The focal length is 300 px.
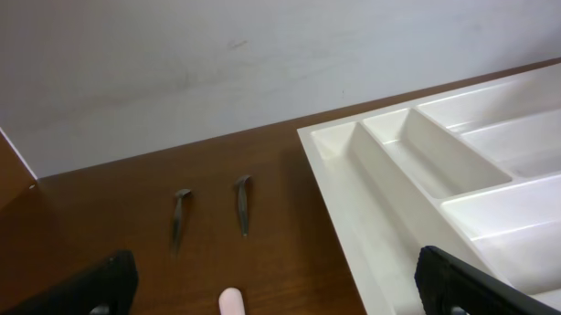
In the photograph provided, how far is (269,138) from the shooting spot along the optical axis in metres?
0.574

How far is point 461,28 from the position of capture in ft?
1.865

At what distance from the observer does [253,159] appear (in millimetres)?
515

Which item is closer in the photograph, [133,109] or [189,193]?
[189,193]

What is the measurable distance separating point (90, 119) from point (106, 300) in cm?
64.5

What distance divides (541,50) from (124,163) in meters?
0.887

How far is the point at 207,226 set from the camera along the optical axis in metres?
0.385

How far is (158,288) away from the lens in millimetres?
314

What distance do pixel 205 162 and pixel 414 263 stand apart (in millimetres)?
387

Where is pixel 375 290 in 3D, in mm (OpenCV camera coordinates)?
(64, 91, 200)

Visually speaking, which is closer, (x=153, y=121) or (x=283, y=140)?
(x=283, y=140)

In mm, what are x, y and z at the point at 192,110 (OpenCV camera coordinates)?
(-183, -97, 616)

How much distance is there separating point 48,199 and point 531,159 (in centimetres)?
78.1

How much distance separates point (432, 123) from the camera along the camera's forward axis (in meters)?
0.400

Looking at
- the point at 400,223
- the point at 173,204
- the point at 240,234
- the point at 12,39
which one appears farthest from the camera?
the point at 12,39

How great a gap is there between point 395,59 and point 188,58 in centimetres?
40.5

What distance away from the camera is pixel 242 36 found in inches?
21.89

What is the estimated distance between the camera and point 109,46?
0.550 m

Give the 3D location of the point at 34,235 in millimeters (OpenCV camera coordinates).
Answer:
(-389, 123, 461)

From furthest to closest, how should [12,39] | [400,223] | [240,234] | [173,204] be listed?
[12,39] > [173,204] > [240,234] > [400,223]

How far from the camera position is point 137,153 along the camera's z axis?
654 millimetres

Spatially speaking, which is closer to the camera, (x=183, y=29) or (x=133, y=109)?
(x=183, y=29)

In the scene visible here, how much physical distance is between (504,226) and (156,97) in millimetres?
594
